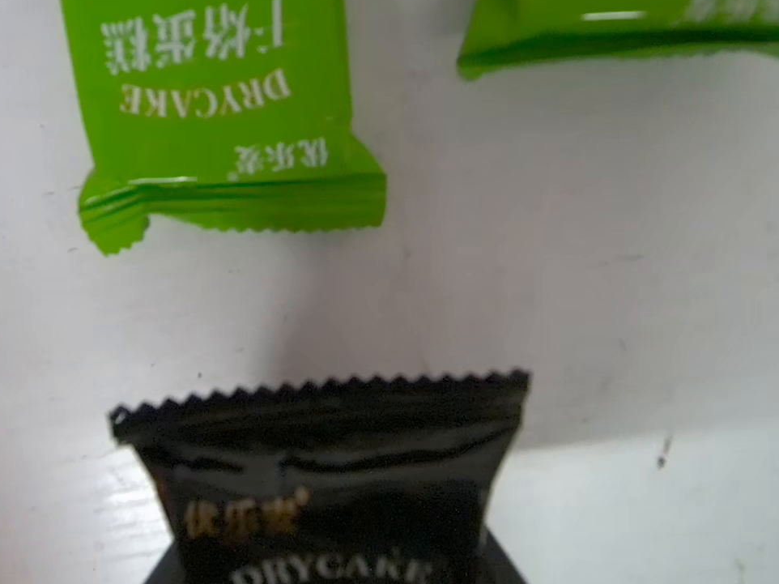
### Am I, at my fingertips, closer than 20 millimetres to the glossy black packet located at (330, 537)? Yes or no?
No.

